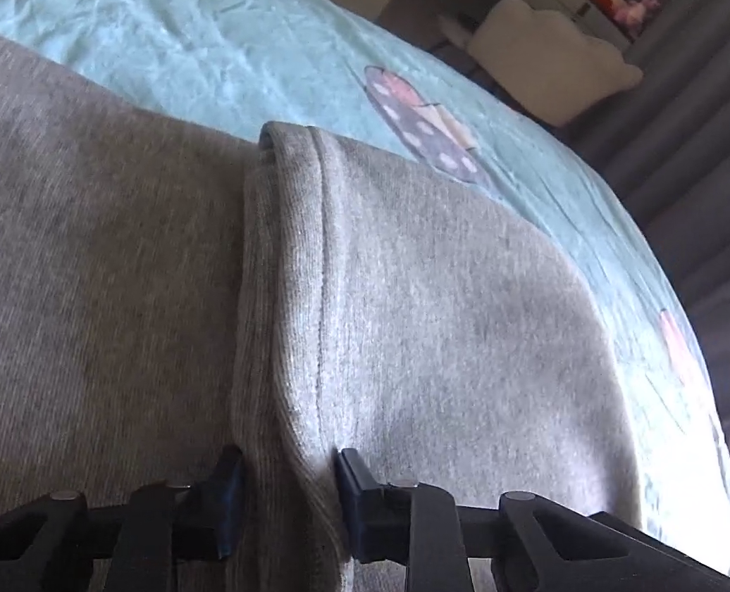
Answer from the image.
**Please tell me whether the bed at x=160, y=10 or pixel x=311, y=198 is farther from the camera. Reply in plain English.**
The bed at x=160, y=10.

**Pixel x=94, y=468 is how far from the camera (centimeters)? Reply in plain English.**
Pixel x=94, y=468 sits about 12.2 cm away.

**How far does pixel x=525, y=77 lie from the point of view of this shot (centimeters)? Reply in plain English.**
Its depth is about 127.0 cm.

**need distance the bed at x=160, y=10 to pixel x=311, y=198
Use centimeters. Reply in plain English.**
24.0 cm or so.

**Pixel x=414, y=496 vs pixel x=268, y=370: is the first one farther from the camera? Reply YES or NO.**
NO.

